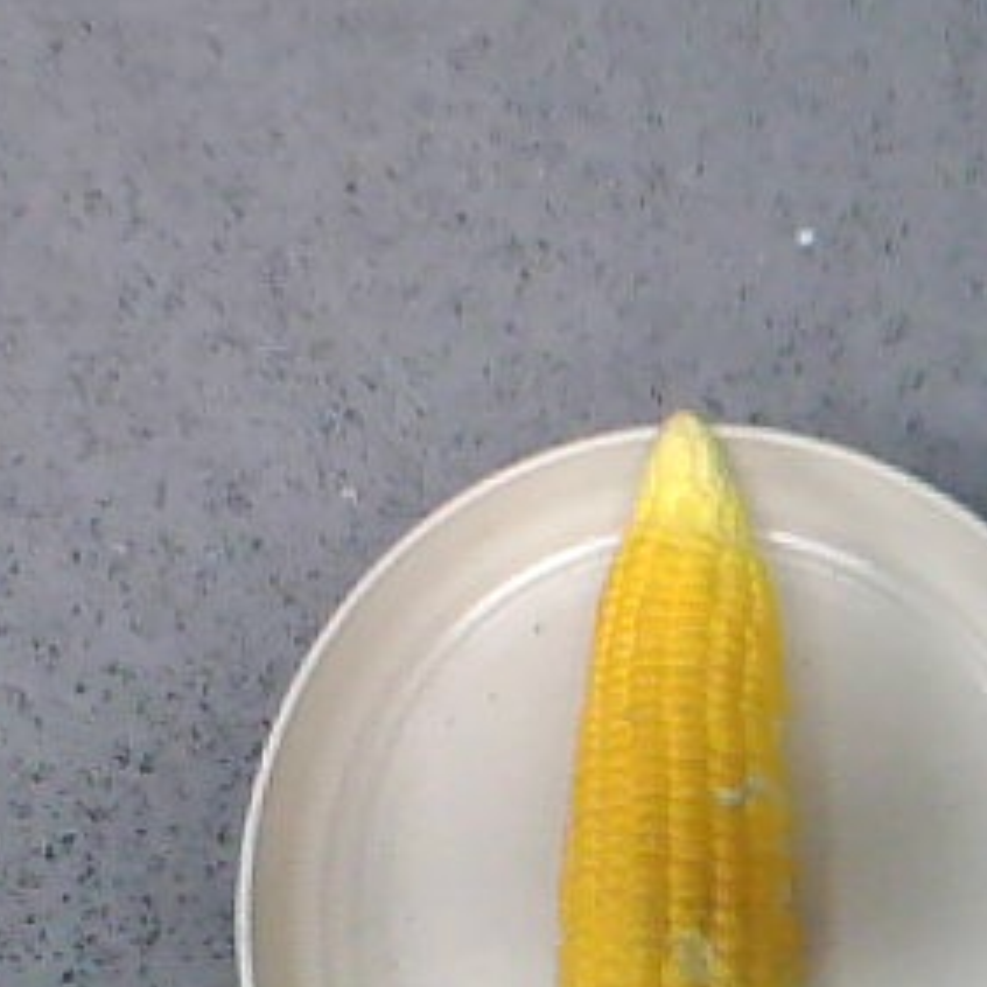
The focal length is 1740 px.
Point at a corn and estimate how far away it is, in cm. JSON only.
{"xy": [680, 936], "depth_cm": 32.7}
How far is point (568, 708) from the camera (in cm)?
39.3
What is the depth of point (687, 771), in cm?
34.1
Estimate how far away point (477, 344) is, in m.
0.445
